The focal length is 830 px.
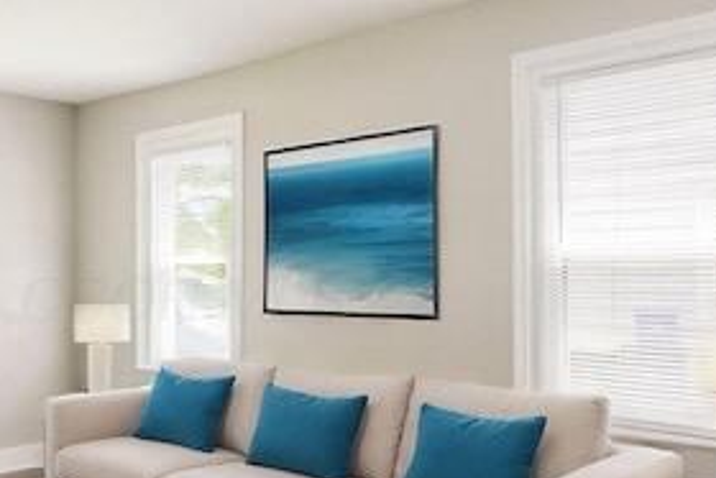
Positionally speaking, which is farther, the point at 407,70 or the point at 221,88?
the point at 221,88

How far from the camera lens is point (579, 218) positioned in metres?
3.69

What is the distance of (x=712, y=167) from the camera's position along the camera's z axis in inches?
134

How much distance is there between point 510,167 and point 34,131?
3.35m

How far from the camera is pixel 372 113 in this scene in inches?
170

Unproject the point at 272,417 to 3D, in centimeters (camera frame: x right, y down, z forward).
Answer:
(-39, 81, 372)

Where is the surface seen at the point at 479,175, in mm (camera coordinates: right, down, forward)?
(509, -275, 3929)

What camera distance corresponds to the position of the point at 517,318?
12.4ft

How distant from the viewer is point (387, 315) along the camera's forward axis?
4172 mm

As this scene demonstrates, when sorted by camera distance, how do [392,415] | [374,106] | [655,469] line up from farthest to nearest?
[374,106] > [392,415] > [655,469]

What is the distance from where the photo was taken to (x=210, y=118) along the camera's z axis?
4999 millimetres

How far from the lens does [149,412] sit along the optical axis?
4170mm

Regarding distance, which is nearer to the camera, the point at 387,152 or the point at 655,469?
the point at 655,469

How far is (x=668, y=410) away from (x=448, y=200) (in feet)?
4.14

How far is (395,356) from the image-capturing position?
13.6 ft

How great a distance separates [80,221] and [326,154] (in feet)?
7.29

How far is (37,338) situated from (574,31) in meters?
3.84

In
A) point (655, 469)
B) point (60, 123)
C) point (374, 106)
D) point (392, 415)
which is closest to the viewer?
point (655, 469)

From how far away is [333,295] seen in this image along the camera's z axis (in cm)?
436

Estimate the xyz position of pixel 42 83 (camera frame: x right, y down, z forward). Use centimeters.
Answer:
(-203, -101, 512)

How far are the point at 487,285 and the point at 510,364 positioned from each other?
1.19ft

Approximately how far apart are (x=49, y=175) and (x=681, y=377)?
4.11 m

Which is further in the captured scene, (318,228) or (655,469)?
(318,228)
